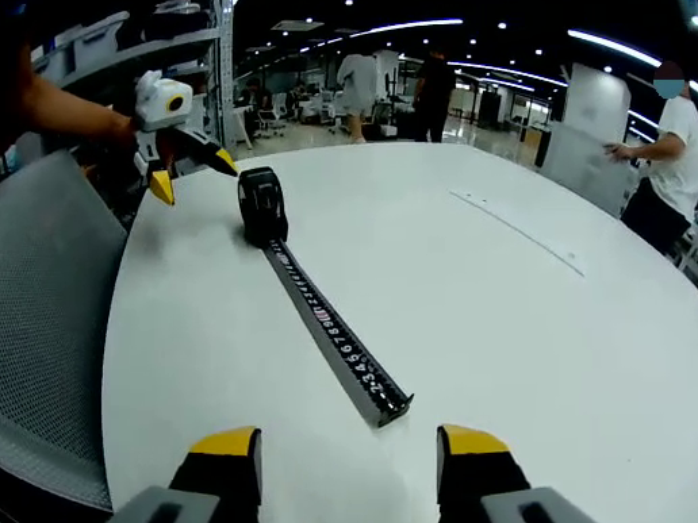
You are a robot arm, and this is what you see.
Q: Next: the spot at pixel <555, 108> or the spot at pixel <349, 285>, which is closer to the camera?
A: the spot at pixel <349, 285>
Q: Guess how far the spot at pixel <290, 373> is from the lens.
A: approx. 19.9cm
Q: How far does the spot at pixel <524, 139> lie from the point of view of this shot?
A: approx. 459.4cm
Q: What distance is the spot at pixel <402, 429> from the camera at?
A: approx. 16.5cm
